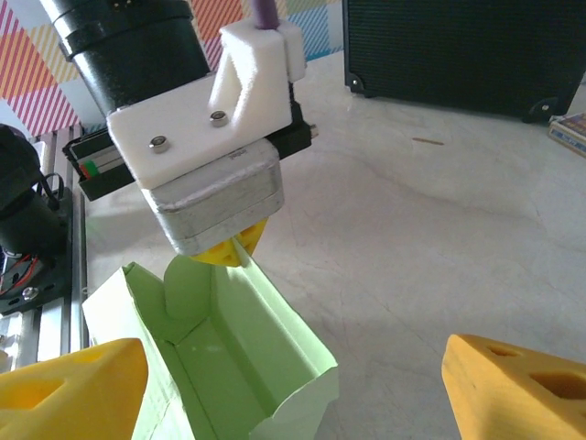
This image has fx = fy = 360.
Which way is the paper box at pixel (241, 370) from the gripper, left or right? Left
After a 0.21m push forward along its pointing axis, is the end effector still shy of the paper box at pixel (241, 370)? Nope
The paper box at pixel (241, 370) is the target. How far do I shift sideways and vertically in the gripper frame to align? Left 0.039m, down 0.157m
